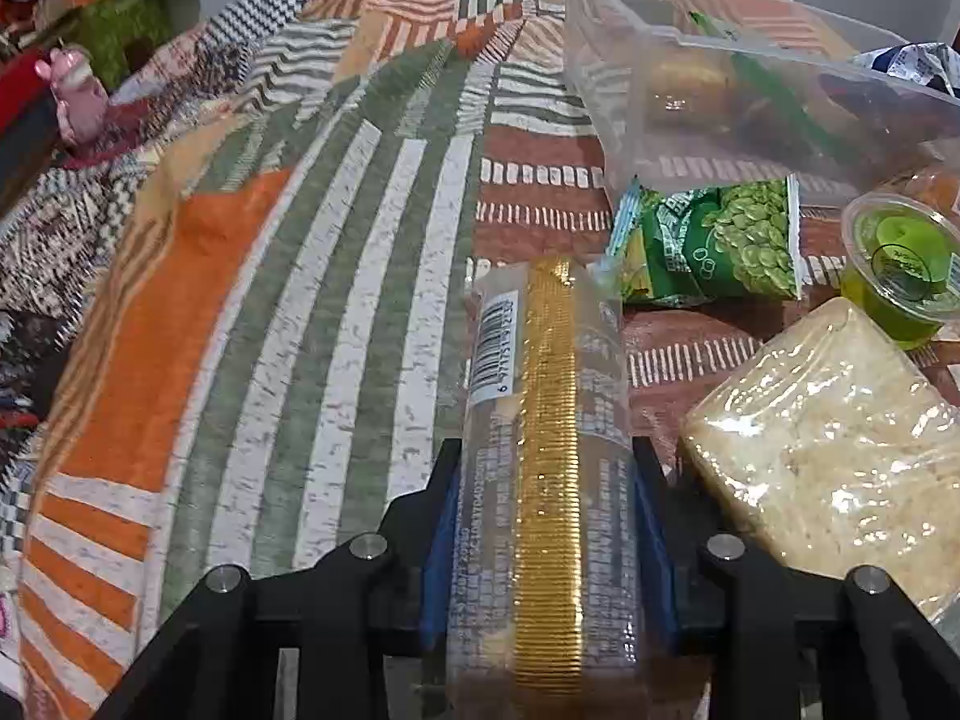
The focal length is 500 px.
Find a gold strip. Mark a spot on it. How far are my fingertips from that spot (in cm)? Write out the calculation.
Where the fingertips would meet: pixel (550, 456), depth: about 13.1 cm
Gold strip: pixel (545, 451), depth: about 9.0 cm
Forward = object depth - fingertip depth = 9.0 - 13.1 = -4.1 cm
Right of the fingertips: about -0.1 cm
Down from the fingertips: about -1.2 cm
Distance = sqrt(forward^2 + right^2 + down^2) = sqrt((-4.1)^2 + (-0.1)^2 + (-1.2)^2) = 4.3 cm
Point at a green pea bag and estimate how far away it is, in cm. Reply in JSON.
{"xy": [720, 244], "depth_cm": 14.9}
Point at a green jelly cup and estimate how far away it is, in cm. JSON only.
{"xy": [914, 265], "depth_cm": 12.7}
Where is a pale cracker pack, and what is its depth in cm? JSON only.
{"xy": [841, 459], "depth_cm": 8.7}
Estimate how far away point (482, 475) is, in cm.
9.2
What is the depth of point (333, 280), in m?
0.164
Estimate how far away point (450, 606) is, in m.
0.075
